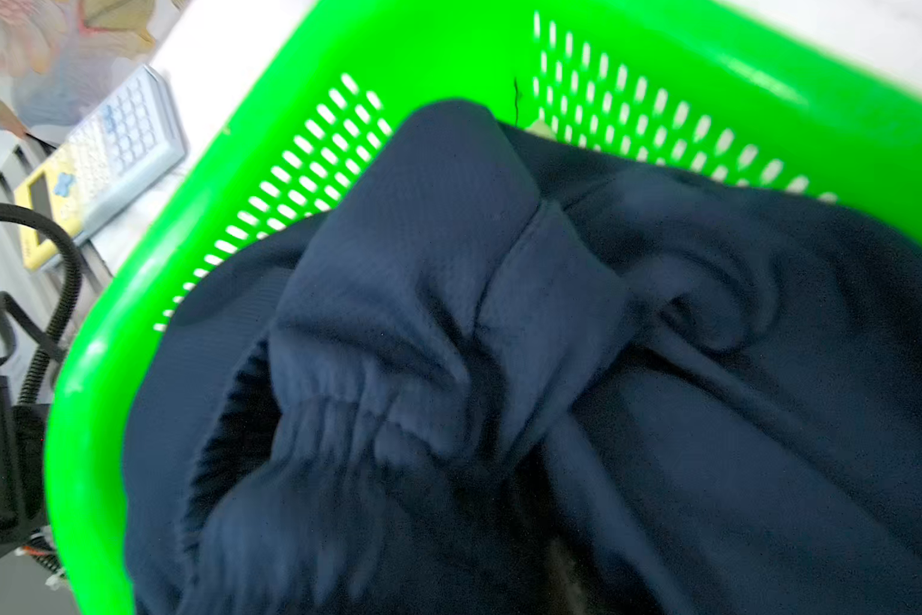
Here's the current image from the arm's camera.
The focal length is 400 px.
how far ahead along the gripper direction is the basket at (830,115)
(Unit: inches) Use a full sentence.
The approach depth from the fingertips to the basket at (830,115) is about 1.6 inches.
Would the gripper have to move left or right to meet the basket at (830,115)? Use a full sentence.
For alignment with the basket at (830,115), the direction of travel is right.
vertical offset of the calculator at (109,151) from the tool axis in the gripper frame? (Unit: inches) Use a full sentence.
The TCP, moving up or down in gripper coordinates to center on the calculator at (109,151), needs to go 2.7 inches up.
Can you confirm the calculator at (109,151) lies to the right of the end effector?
nope
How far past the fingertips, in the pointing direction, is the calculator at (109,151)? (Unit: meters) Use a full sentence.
Only counting the approach direction, the calculator at (109,151) is forward of the fingertip plane by 0.263 meters.
